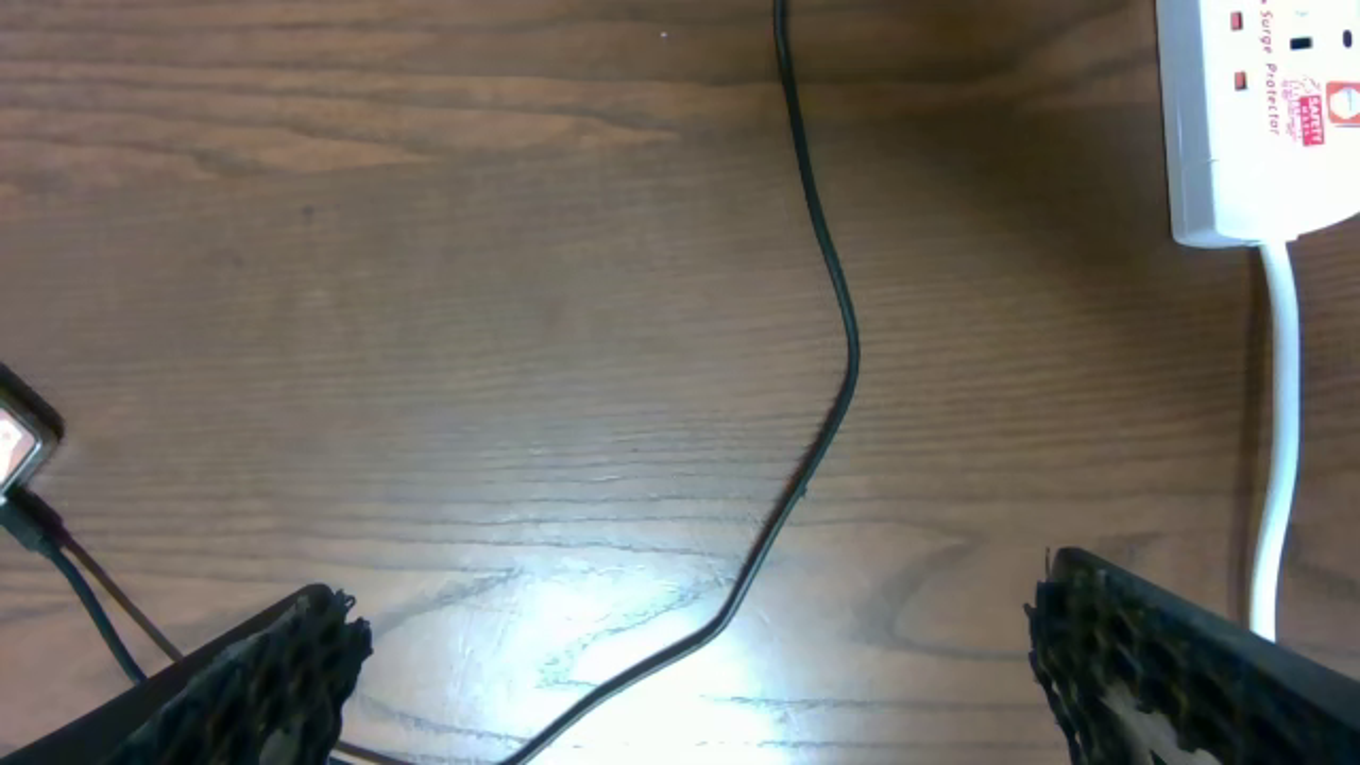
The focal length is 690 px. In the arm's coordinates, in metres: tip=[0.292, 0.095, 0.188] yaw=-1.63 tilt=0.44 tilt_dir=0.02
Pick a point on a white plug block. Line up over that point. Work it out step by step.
White plug block: pixel (1259, 54)
Where the gripper would land: (693, 468)
Offset right in the image ≈ 0.210 m
Offset up in the image ≈ 0.160 m
Image right, in the arm's axes = (cos(yaw), sin(yaw)) = (cos(-1.63), sin(-1.63)) = (-0.059, -0.998)
Image up, in the arm's axes = (-sin(yaw), cos(yaw)) = (0.998, -0.059)
Move = offset right · image right + offset up · image up = 0.210 · (-0.059, -0.998) + 0.160 · (0.998, -0.059) = (0.147, -0.219) m
Goal = tip + move = (0.292, 0.095) + (0.147, -0.219) = (0.439, -0.124) m
Length of the move = √(0.147² + (-0.219)²) = 0.264 m
Lined up before the move (within 0.02 m)? 0.264 ≥ 0.02, so no
